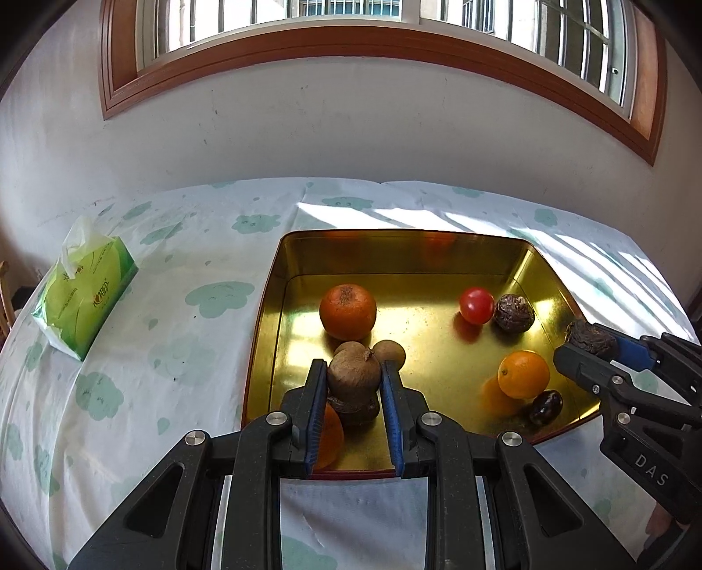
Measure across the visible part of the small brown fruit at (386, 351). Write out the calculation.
True size ≈ 2.2 cm
Edge pixels: (373, 346), (405, 359)
Size in pixels = √((405 − 373)² + (359 − 346)²) = 35 px
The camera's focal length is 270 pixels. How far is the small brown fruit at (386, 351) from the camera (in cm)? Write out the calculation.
Depth = focal length × true size / size in pixels = 270 × 2.2 / 35 = 17.0 cm
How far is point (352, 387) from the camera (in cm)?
10.6
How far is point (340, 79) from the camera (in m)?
0.38
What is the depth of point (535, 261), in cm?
21.6
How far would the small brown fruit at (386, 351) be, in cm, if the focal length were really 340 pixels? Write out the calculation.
Depth = focal length × true size / size in pixels = 340 × 2.2 / 35 = 21.4 cm
